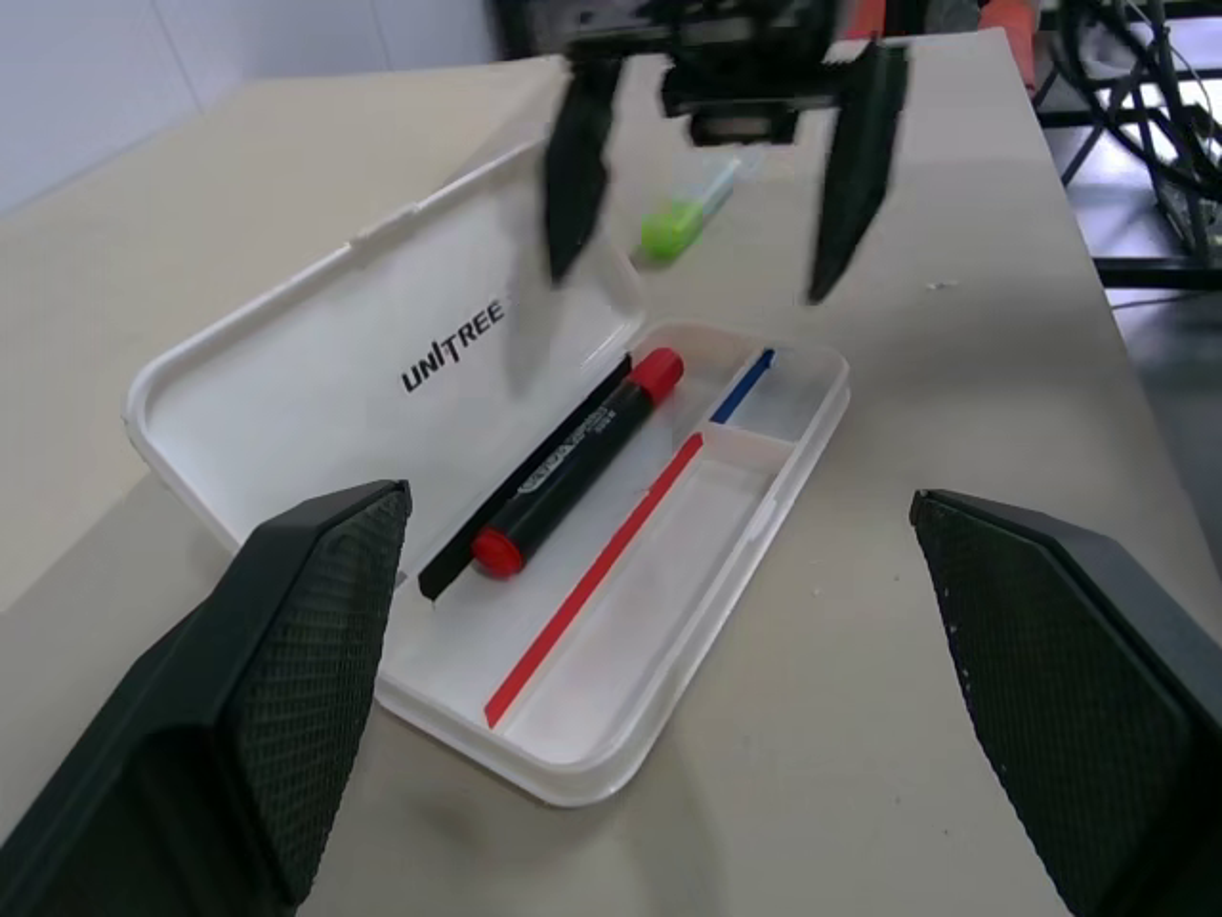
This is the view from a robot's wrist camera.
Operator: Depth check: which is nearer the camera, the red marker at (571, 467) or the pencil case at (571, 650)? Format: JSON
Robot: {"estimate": "pencil case"}
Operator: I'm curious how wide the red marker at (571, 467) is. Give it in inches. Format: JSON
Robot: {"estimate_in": 0.7}
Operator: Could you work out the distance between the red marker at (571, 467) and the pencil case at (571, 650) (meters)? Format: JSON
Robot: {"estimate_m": 0.067}
